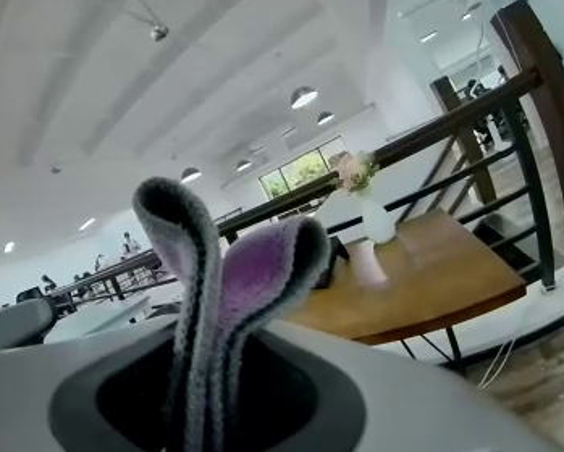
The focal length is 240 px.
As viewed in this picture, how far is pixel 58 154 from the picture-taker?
370.8 cm

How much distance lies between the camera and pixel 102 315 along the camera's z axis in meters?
1.314

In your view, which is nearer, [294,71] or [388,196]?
[388,196]

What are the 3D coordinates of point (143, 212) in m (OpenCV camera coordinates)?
(-0.053, -0.005, 0.084)

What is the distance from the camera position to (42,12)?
1.219 metres

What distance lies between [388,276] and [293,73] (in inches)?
230.86

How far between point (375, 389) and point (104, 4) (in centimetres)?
364.4

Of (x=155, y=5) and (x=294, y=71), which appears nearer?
(x=155, y=5)

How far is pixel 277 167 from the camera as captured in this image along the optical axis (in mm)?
7492

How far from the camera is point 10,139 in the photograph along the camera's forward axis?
2469 millimetres

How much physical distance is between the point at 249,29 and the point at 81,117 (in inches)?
138.68

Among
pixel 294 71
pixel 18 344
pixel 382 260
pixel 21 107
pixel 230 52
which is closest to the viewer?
pixel 18 344

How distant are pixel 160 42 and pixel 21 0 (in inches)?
82.76

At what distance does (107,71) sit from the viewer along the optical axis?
2700 mm

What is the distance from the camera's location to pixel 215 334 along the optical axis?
0.261 feet

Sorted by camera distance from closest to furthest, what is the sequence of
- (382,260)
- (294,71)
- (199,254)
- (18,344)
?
(199,254) → (18,344) → (382,260) → (294,71)

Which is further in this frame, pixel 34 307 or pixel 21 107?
pixel 21 107

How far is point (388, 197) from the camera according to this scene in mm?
2555

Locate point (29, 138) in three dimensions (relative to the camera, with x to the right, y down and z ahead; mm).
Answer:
(-4523, -1557, 2785)

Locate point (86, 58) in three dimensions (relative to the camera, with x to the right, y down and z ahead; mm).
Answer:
(-2594, -2336, 2210)

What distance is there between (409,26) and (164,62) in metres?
3.883

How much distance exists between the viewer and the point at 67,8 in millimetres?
1404

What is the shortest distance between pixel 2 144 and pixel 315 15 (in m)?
6.418
